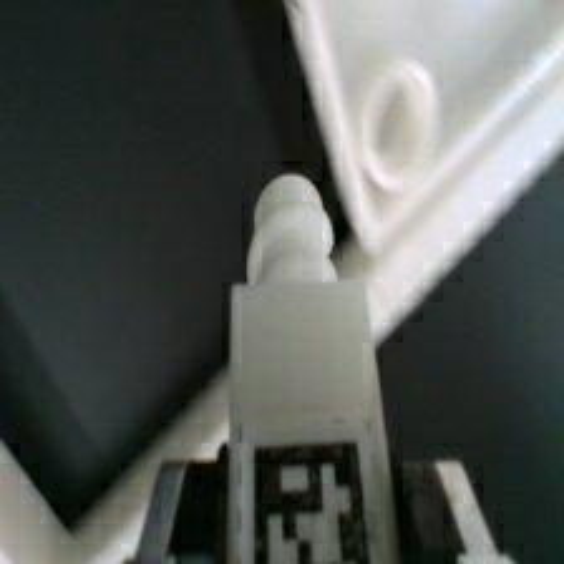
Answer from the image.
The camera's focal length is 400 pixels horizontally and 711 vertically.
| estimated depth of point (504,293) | 0.244 m. |
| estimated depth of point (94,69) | 0.175 m. |
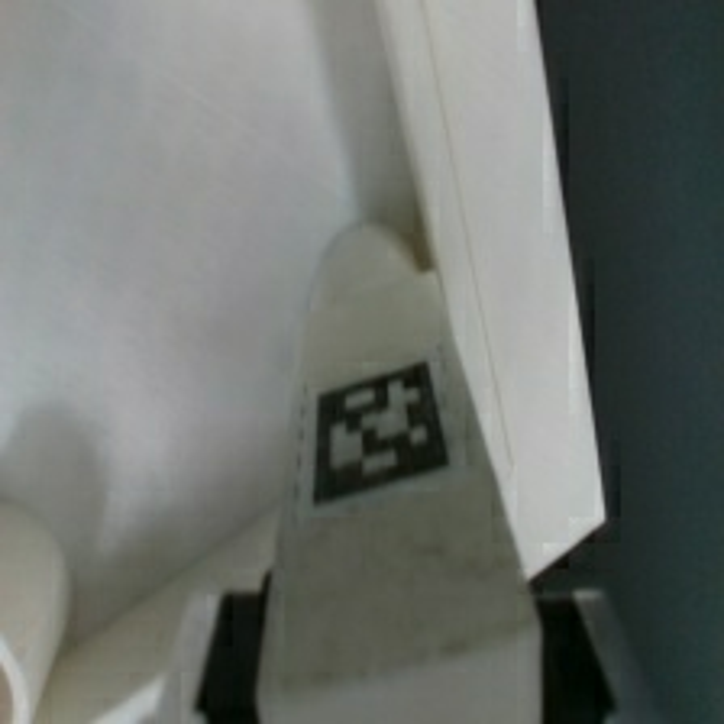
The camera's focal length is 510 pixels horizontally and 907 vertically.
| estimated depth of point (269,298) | 0.144 m. |
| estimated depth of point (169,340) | 0.145 m. |
